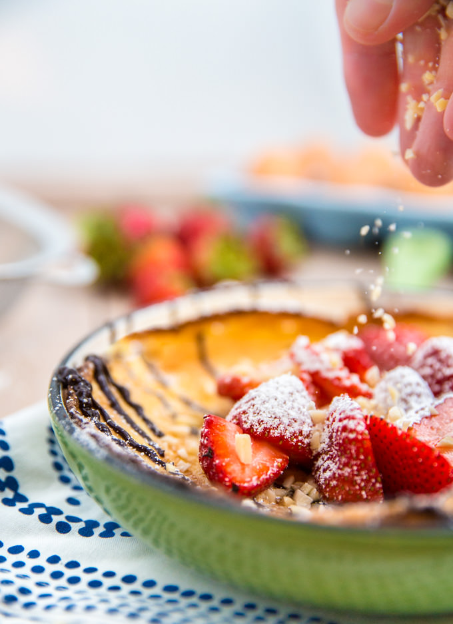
Q: Okay, and how long is the sliced strawberry @ 346,456?
A: ~32 mm
Q: Tell me how far into the scene the sliced strawberry @ 346,456 sits, measured from the camera.
A: ~302 mm
